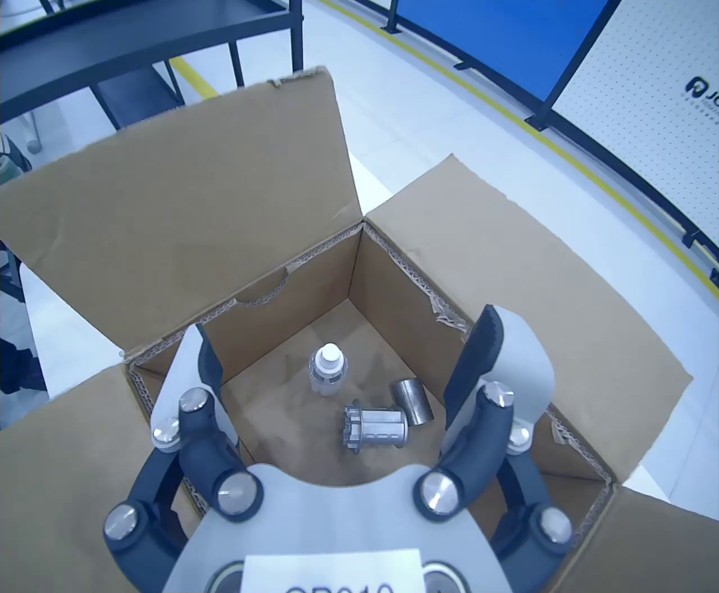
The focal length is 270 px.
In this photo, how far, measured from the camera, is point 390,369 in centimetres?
36.7

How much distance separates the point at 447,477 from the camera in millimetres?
59

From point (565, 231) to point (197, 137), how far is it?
5.672 ft

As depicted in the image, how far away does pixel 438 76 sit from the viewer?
1.901m

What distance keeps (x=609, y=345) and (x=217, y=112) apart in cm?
34.7

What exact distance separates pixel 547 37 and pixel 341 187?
220.7 centimetres

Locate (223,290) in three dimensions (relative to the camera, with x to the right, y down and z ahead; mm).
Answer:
(-104, -5, 216)

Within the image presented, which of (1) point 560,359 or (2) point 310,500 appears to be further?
(1) point 560,359

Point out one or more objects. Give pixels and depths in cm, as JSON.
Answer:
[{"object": "short metal sleeve", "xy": [413, 399], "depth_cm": 31.4}, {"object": "small white capped cylinder", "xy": [327, 372], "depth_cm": 24.4}, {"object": "box floor", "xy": [269, 409], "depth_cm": 33.1}]

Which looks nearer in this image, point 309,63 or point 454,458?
point 454,458

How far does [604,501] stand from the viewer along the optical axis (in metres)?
0.187

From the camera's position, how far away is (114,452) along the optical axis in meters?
0.161

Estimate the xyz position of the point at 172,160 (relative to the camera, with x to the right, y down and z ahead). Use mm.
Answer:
(-111, -83, 159)

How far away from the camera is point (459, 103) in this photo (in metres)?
1.774

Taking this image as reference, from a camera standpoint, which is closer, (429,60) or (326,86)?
(326,86)

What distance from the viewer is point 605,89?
53.64 inches

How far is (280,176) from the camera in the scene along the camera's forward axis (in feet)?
0.665
